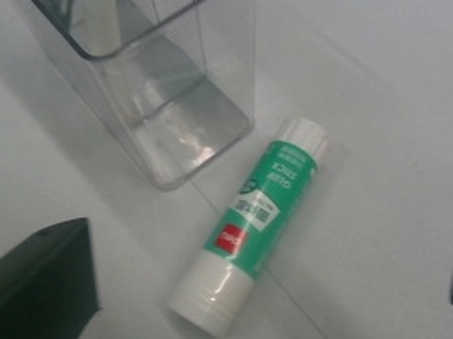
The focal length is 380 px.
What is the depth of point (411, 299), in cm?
15.9
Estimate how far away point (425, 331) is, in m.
0.154
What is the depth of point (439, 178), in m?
0.179
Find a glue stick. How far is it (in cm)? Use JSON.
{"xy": [250, 225], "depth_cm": 14.7}
